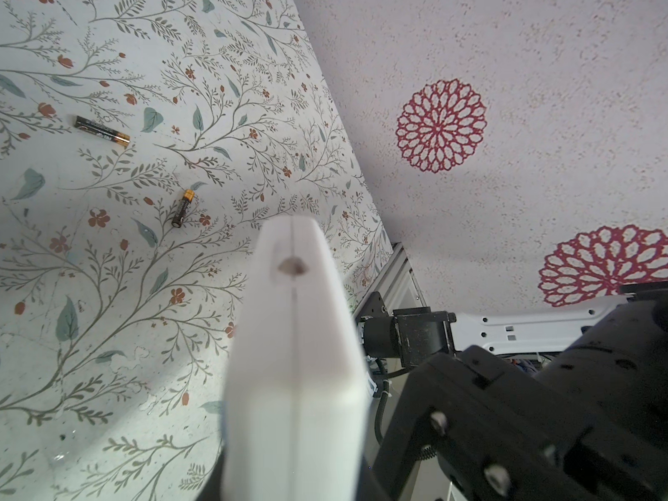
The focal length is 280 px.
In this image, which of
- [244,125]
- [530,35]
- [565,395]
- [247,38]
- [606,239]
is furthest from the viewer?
[606,239]

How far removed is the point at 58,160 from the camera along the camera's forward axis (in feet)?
0.669

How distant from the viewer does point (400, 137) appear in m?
0.666

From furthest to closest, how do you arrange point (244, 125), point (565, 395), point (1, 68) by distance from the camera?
point (244, 125) → point (1, 68) → point (565, 395)

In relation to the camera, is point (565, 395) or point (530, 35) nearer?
point (565, 395)

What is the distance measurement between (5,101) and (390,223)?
697 millimetres

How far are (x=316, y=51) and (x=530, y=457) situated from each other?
0.771 m

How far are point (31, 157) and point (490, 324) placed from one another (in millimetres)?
519

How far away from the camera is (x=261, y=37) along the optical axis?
472 mm

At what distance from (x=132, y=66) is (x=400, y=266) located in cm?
61.9

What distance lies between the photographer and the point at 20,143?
18.6cm

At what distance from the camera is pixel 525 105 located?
0.560 metres

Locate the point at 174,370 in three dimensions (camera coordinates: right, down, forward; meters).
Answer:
(-0.152, 0.107, 0.247)

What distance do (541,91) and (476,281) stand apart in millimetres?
373

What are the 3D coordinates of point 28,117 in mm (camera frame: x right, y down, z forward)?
(-249, -102, 192)

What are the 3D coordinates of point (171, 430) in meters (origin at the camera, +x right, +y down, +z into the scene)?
(-0.147, 0.152, 0.235)

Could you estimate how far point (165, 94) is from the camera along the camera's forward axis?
0.299 m

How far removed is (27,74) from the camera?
0.197 metres

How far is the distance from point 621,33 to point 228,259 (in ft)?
2.134

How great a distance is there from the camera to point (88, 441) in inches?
7.36

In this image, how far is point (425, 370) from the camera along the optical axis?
124mm

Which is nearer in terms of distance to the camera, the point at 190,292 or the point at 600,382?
the point at 600,382

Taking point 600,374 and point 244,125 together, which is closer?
point 600,374
